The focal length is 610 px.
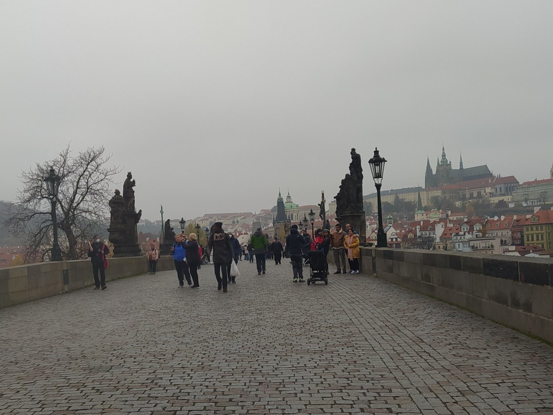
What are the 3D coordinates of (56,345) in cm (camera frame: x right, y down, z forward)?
(-303, 190, 810)

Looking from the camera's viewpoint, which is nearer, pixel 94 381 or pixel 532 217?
pixel 94 381

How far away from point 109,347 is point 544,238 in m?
6.39

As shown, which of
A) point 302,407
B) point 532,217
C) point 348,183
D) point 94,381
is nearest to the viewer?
point 302,407

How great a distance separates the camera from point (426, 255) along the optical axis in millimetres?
13358

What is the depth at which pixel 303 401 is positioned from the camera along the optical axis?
4.97 m

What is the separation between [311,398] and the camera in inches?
198

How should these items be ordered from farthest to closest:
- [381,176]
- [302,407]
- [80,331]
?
[381,176] > [80,331] > [302,407]

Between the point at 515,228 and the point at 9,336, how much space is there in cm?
891

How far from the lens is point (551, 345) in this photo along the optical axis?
700 cm

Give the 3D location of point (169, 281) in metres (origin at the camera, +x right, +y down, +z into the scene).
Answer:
(-3.99, 2.76, 22.41)

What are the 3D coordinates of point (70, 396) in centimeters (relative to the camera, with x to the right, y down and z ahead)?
(-184, 169, 525)

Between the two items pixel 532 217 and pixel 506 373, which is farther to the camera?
pixel 532 217

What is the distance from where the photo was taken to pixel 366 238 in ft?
111

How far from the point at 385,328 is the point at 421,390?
3.42 meters

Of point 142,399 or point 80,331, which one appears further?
point 80,331

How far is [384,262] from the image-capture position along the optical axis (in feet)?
60.6

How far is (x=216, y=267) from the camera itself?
659 inches

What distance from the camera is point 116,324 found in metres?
10.0

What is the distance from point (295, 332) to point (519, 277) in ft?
9.76

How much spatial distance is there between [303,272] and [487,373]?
2084 centimetres

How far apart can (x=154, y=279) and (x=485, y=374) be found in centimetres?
1994

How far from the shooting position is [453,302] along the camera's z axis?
443 inches
